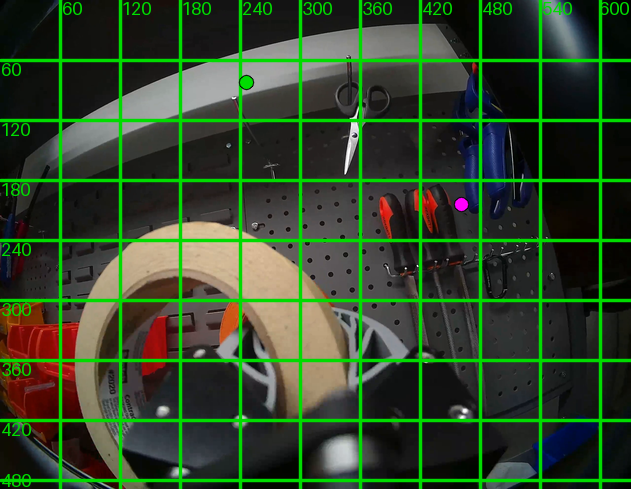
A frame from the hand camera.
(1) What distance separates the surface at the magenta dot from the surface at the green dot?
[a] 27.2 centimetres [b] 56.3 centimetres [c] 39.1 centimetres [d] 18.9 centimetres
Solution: b
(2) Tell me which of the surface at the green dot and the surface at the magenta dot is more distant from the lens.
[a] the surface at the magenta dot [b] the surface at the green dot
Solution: b
